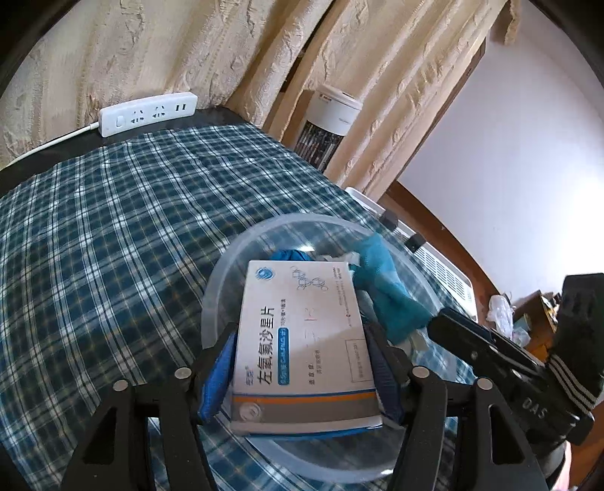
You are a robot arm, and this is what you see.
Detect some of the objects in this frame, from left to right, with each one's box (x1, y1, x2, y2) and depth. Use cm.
clear plastic bowl: [201, 213, 441, 483]; 12.9 cm
white cylindrical device: [294, 85, 362, 172]; 44.3 cm
teal cloth: [353, 234, 433, 344]; 17.1 cm

